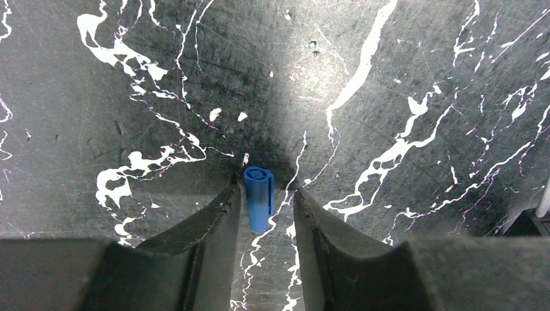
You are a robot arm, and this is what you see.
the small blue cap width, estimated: 1.5 centimetres
